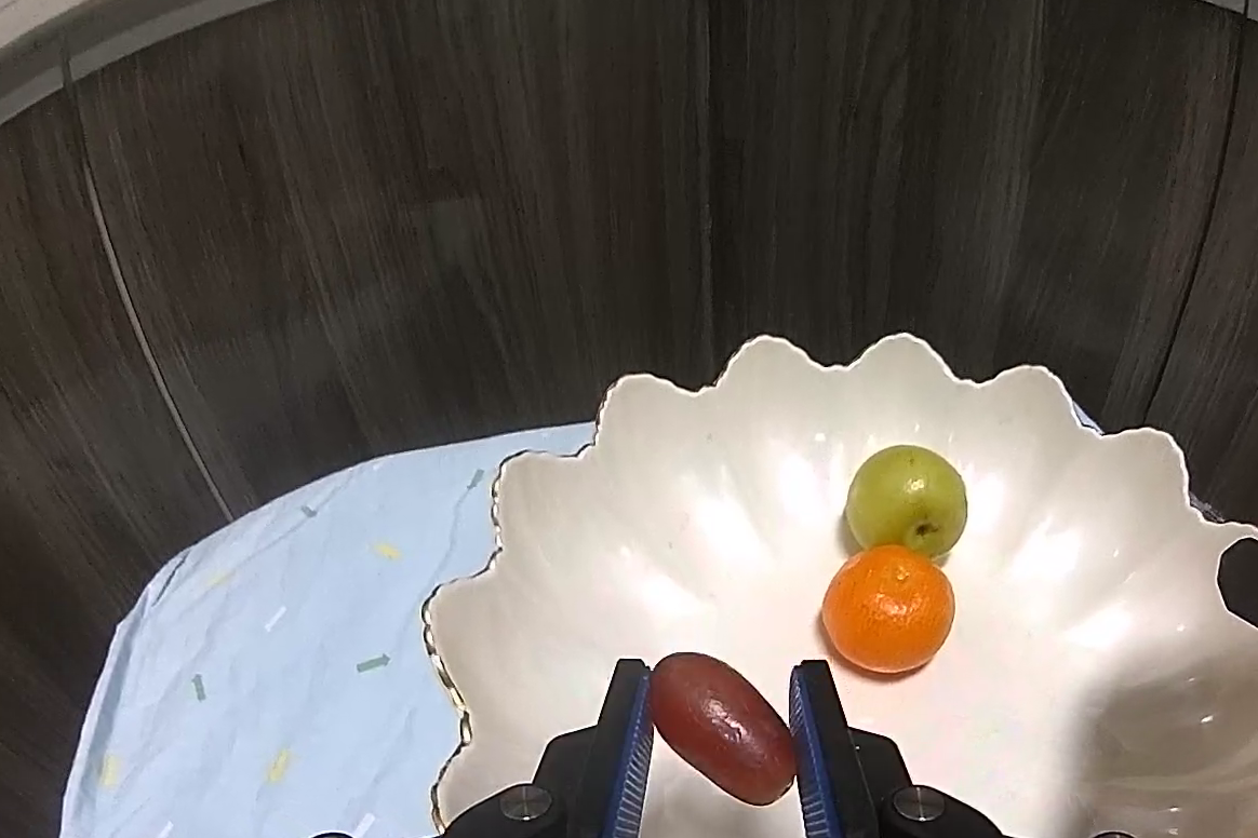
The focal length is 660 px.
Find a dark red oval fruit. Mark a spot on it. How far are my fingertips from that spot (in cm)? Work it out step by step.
Where the fingertips would meet: pixel (717, 681), depth ≈ 13.1 cm
Dark red oval fruit: pixel (724, 728), depth ≈ 10.5 cm
Forward = object depth − fingertip depth = 10.5 − 13.1 = -2.6 cm
Right of the fingertips ≈ 0.1 cm
Down from the fingertips ≈ 0.1 cm
Distance = √(forward² + right² + down²) = √((-2.6)² + 0.1² + 0.1²) = 2.6 cm
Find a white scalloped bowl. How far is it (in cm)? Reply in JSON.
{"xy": [1108, 728], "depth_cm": 20.1}
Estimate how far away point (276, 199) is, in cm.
27.4
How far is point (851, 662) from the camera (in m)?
0.23
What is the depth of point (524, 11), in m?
0.32
